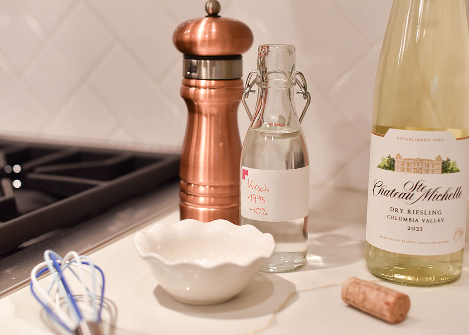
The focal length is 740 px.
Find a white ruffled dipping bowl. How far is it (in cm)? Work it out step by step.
Location: (203, 258)
Edge pixels: (141, 257), (269, 257)
Apparent size = 269 - 141 = 128 px
Real size ≈ 8.7 cm
Distance from the camera = focal length × real size / apparent size = 740 × 8.7 / 128 = 50.3 cm
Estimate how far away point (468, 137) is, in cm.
50.8
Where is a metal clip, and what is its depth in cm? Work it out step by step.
Location: (297, 81)
Edge pixels: (243, 92), (309, 92)
Apparent size = 309 - 243 = 66 px
Real size ≈ 5.0 cm
Distance from the camera = focal length × real size / apparent size = 740 × 5.0 / 66 = 56.1 cm
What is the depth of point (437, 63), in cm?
52.8
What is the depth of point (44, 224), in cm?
59.3
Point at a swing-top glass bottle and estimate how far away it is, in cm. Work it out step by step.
Location: (276, 159)
Edge pixels: (272, 45), (279, 269)
Apparent size = √((279 - 272)² + (269 - 45)²) = 224 px
Real size ≈ 16.5 cm
Distance from the camera = focal length × real size / apparent size = 740 × 16.5 / 224 = 54.5 cm
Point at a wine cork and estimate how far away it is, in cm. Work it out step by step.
Location: (375, 300)
Edge pixels: (342, 287), (407, 311)
Apparent size = √((407 - 342)² + (311 - 287)²) = 69 px
Real size ≈ 4.5 cm
Distance from the camera = focal length × real size / apparent size = 740 × 4.5 / 69 = 48.3 cm
